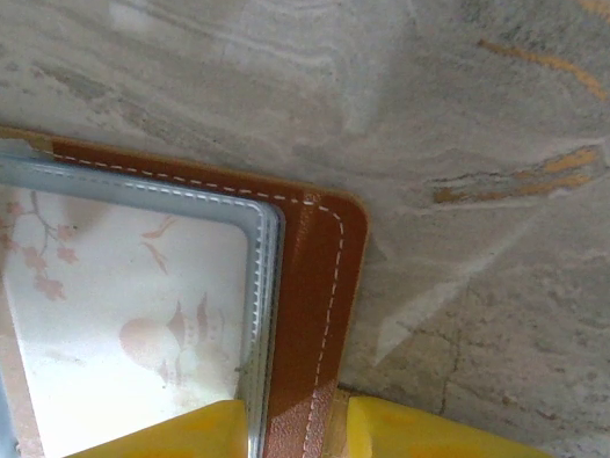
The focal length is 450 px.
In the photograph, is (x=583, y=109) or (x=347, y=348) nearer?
(x=583, y=109)

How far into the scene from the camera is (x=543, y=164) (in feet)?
0.219

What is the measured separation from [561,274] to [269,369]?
55 millimetres

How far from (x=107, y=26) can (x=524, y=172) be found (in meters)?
0.069

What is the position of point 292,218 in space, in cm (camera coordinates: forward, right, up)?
(7.8, -0.2, 0.2)

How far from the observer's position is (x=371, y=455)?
7.0 centimetres

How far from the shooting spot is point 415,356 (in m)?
0.084

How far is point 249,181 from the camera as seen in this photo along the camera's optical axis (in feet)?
0.253

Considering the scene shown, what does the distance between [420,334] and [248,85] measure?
53mm

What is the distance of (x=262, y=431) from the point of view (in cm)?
9.7

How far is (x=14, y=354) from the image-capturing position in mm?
102

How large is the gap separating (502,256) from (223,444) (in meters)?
0.054

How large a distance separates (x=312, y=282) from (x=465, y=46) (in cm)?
4.4

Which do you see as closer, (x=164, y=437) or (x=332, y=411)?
(x=164, y=437)

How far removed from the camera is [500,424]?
8.6 centimetres

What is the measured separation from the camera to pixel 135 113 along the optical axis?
78mm

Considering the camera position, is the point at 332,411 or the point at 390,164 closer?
the point at 390,164

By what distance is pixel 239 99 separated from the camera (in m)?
0.073

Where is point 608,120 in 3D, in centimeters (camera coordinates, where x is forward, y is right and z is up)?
(6.3, 4.1, 1.5)

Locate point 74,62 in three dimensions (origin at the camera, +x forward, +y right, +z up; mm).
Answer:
(77, -39, 29)

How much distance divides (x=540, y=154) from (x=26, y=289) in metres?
0.100
